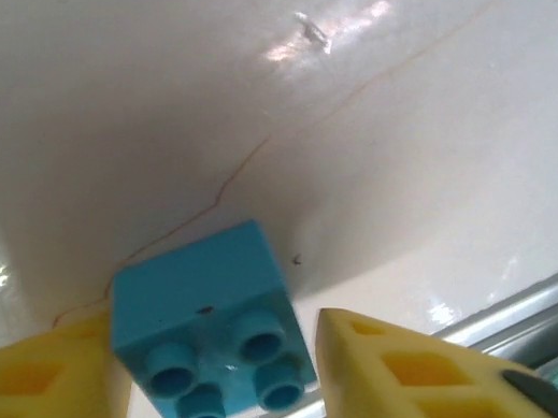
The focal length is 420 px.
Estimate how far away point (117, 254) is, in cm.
8.4
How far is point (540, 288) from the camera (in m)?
0.122
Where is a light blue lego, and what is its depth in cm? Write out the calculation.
Pixel: (206, 334)
Edges: (128, 368), (291, 306)
Size in pixels = sqrt((291 - 128)^2 + (368 - 306)^2) = 174 px
Physical size ≈ 3.0 cm
Distance from the camera = focal length * physical size / size in pixels = 420 * 3.0 / 174 = 7.2 cm
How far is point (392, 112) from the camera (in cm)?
8.0
